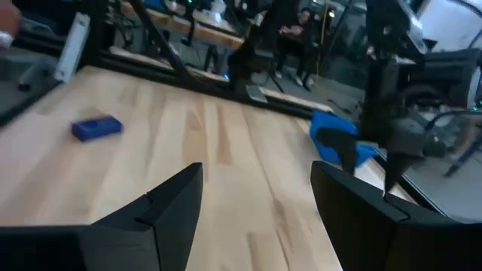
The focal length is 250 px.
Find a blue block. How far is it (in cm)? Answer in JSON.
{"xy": [91, 129], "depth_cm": 35.0}
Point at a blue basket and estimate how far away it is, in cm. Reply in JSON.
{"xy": [324, 120], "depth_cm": 64.3}
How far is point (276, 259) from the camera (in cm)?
28.7
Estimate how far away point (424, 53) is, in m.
0.332
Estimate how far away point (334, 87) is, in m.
5.097
